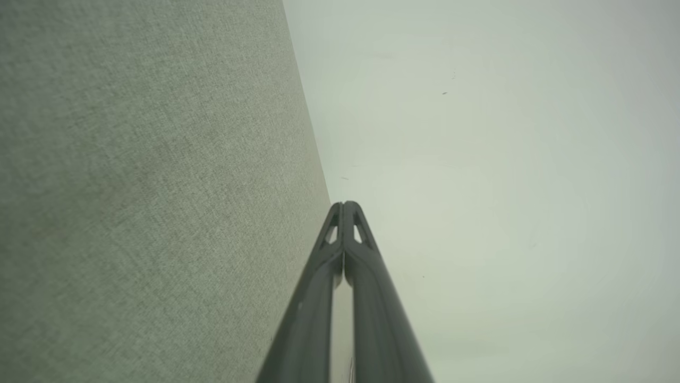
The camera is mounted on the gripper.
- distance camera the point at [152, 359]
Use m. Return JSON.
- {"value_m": 0.147}
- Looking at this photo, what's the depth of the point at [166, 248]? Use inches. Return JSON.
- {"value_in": 6.3}
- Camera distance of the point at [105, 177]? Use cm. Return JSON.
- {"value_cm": 12.9}
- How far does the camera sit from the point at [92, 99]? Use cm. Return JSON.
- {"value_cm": 12.5}
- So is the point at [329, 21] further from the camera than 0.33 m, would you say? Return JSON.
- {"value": true}
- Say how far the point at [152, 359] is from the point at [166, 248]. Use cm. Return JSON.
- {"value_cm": 6.6}
